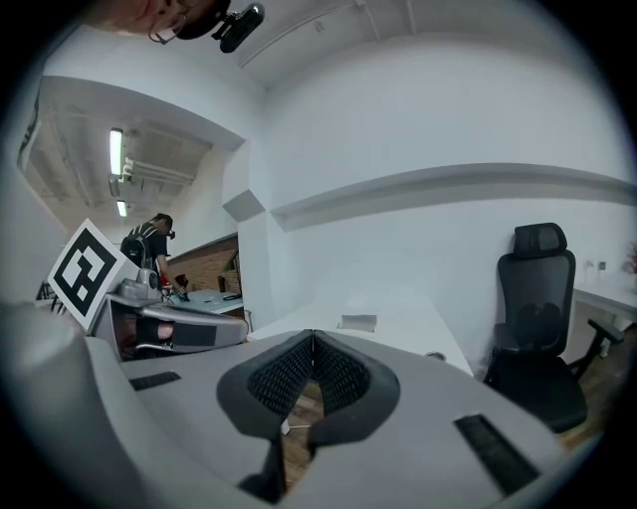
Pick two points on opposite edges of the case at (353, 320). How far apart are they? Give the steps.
True size ~ 15.2 cm
Opposite edges: (341, 319), (376, 324)
Apparent size = sqrt((376 - 341)**2 + (324 - 319)**2) = 35 px
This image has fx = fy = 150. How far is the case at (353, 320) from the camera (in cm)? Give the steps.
Depth = focal length * true size / apparent size = 150 * 15.2 / 35 = 65.1 cm
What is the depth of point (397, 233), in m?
0.827
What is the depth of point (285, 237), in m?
1.224
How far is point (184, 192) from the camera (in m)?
2.422
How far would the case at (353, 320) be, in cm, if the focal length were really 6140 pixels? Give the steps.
Depth = focal length * true size / apparent size = 6140 * 15.2 / 35 = 2666.5 cm
